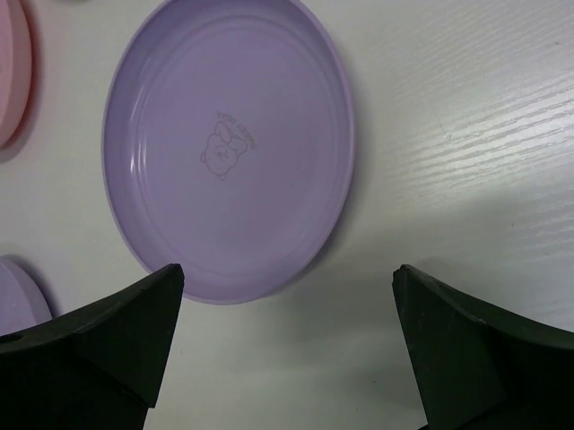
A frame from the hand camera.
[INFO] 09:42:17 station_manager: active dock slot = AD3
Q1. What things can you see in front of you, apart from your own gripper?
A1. A purple plate, part of another purple item, part of a pink item, a pale tabletop

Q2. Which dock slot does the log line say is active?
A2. The active dock slot is AD3.

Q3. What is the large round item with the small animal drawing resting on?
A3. A pale wood-grain surface

Q4. The spot at (471, 391) is less than 0.04 metres from camera, true?
A4. no

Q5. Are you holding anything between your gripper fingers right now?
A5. No, the gripper fingers are open with nothing held between them.

Q6. What's the range from the camera to the spot at (116, 172), in m?
A6. approximately 0.265 metres

Q7. In this picture, how far from the camera is the lilac plate at (229, 147), in m?
A7. approximately 0.236 metres

